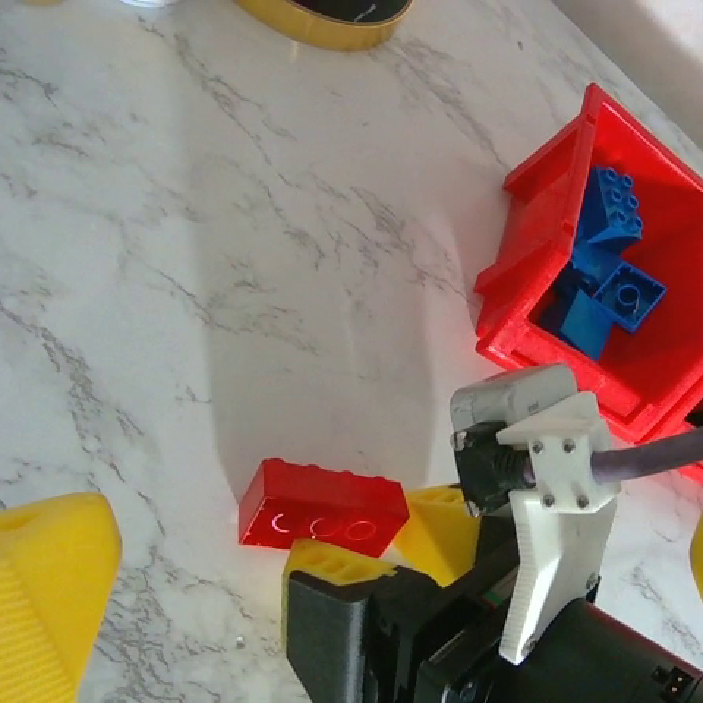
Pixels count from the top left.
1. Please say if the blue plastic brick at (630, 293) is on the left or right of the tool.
right
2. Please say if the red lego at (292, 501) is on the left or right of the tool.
left
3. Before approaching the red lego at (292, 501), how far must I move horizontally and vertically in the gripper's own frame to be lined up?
4.4 cm left / 8.7 cm down
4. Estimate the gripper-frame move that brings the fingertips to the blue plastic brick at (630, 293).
13.7 cm right / 7.2 cm down / 25.9 cm forward
